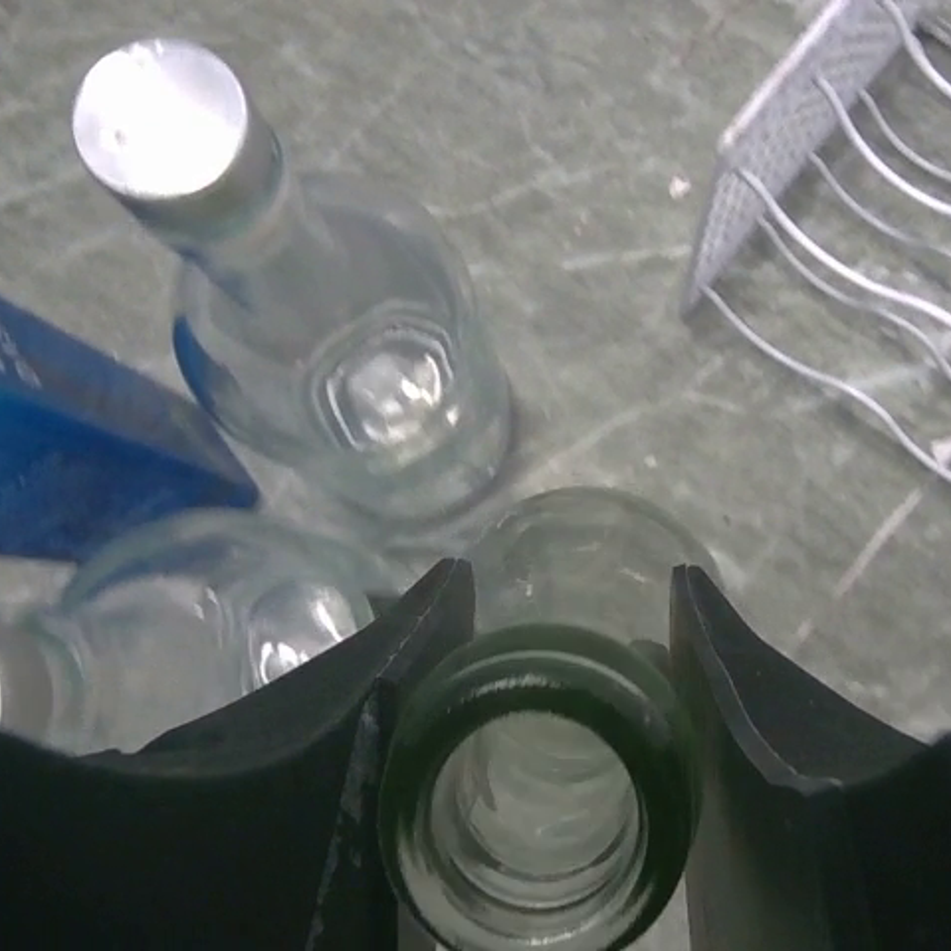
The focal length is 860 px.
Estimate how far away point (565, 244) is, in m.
0.410
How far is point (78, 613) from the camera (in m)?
0.181
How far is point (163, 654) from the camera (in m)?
0.198
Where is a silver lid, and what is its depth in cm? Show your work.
Position in the image: (177, 147)
Opposite edges: (104, 185), (243, 87)
Apparent size = √((243 - 104)² + (185 - 87)²) = 170 px
Real size ≈ 3.1 cm
Distance from the camera = focal length × real size / apparent size = 860 × 3.1 / 170 = 15.7 cm
